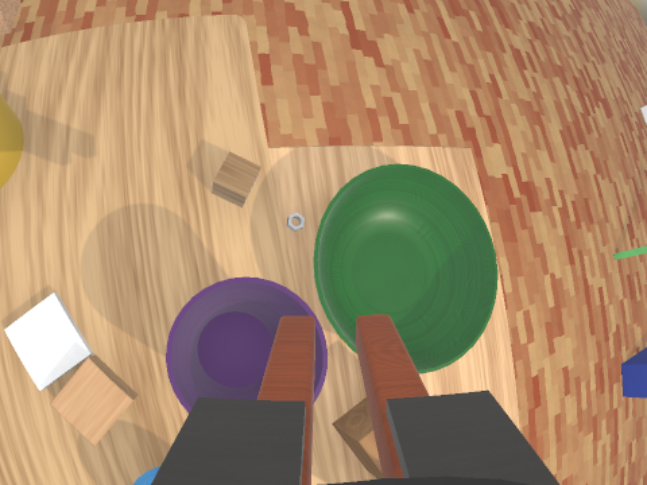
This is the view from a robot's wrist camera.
The cup at x=232, y=340 and the surface at x=595, y=251 are 199.7cm apart.
From the lens, the bowl at x=407, y=262 is about 34.5cm away.
The 3D distance between the nut at x=299, y=218 and the surface at x=223, y=139 comes to 9.4cm.
